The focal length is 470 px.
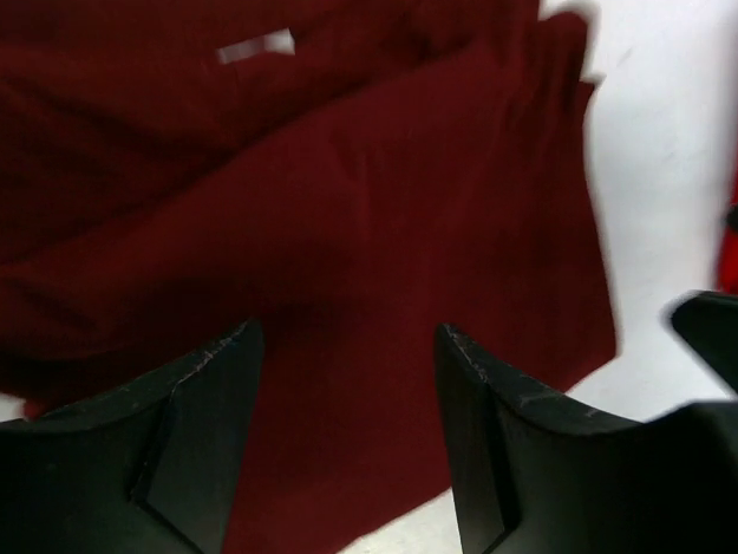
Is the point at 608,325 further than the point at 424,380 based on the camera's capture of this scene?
Yes

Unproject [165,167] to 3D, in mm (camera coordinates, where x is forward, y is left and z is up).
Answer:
(152, 67, 36)

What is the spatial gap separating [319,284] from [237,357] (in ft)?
0.196

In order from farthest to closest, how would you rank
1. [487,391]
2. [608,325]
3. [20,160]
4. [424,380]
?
1. [608,325]
2. [424,380]
3. [20,160]
4. [487,391]

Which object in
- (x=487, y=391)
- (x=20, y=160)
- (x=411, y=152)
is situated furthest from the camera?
(x=411, y=152)

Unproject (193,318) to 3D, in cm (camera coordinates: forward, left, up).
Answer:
(15.8, 6.1, -1.4)

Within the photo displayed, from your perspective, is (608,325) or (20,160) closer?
(20,160)

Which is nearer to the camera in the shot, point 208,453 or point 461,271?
point 208,453

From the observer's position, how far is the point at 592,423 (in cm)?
6.8

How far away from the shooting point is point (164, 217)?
147 millimetres

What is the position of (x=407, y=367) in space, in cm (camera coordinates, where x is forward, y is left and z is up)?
(20.5, -1.7, -4.0)

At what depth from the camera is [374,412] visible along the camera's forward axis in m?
0.201

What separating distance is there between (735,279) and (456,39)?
27.7 cm

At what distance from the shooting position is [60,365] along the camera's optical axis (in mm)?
143

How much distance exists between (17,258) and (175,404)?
0.092 metres

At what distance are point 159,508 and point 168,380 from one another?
25mm

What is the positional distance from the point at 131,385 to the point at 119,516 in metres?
0.031

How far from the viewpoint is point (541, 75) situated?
22.1 centimetres

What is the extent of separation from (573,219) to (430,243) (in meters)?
0.090

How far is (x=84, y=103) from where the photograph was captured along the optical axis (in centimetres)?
13.3

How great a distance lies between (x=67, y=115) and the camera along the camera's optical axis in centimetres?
13.3

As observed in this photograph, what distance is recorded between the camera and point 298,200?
16.2 cm

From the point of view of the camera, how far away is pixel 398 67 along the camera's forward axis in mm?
187
